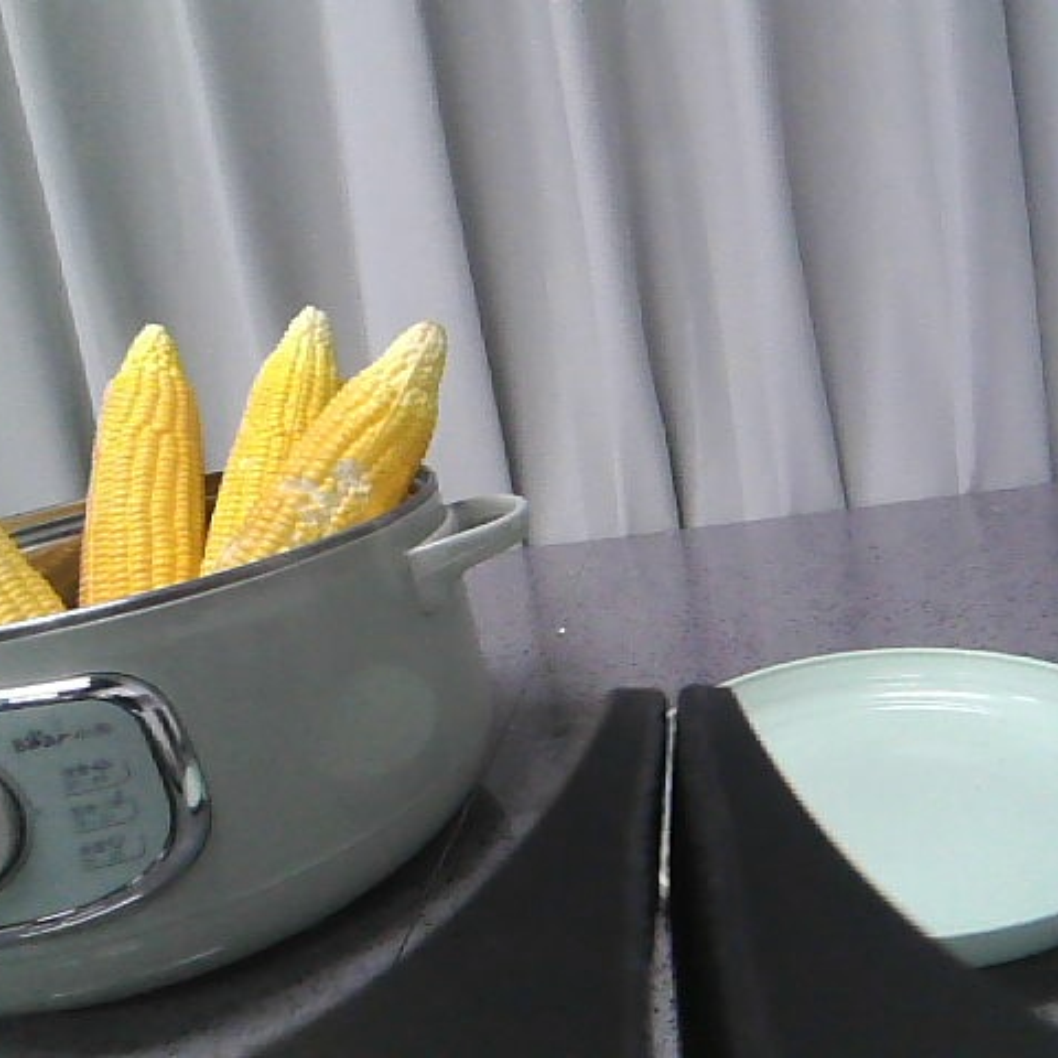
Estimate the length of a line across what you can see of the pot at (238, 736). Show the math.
Actual size ~ 12.0 cm
Edges: (184, 584), (306, 925)
Size in pixels = sqrt((306 - 184)**2 + (925 - 584)**2) = 362 px
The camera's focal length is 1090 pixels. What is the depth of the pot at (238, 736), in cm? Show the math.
Depth = focal length * actual size / size in pixels = 1090 * 12.0 / 362 = 36.1 cm
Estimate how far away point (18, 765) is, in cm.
31.2
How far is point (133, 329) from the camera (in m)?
0.839
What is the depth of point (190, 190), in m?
0.819
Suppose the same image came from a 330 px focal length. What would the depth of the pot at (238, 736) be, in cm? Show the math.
Depth = focal length * actual size / size in pixels = 330 * 12.0 / 362 = 10.9 cm
